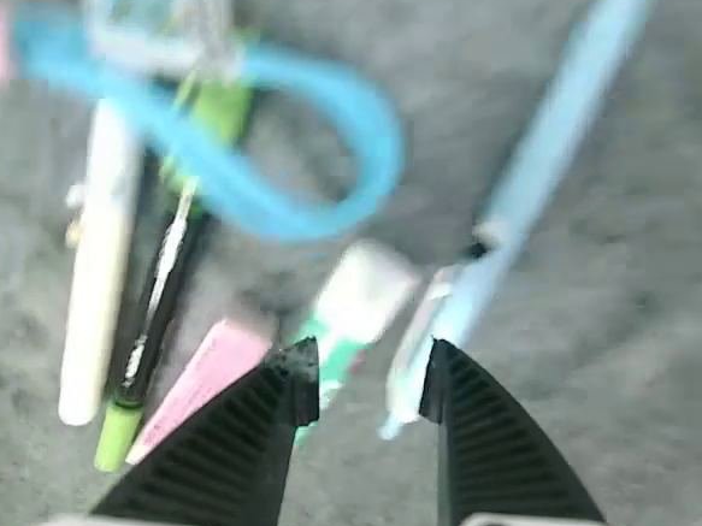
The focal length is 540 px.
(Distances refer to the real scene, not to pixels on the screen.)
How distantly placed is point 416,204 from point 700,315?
0.090 m

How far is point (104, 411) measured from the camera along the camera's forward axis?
0.177m

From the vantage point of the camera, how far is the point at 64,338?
168mm

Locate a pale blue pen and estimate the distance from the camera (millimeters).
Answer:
(549, 153), 144 millimeters

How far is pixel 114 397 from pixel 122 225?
0.055 meters

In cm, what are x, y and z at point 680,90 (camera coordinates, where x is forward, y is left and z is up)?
(13.8, -8.5, 4.4)

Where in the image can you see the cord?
(332, 153)

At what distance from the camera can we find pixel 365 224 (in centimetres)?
15.3

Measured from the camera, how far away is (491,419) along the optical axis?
0.100 meters

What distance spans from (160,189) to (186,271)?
0.077 feet

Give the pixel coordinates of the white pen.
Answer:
(96,284)

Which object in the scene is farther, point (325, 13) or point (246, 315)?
point (246, 315)

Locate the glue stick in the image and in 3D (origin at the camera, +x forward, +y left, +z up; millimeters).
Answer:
(349, 302), at (146, 0, -11)

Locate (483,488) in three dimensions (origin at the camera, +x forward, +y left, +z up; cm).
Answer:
(8.3, -2.1, -3.5)

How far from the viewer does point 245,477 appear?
0.289 feet

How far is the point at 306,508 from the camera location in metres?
0.188

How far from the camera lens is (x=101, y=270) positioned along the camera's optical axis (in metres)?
0.149

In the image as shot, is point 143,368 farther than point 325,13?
Yes

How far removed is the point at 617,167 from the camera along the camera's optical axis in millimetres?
145

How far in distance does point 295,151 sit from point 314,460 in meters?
0.101
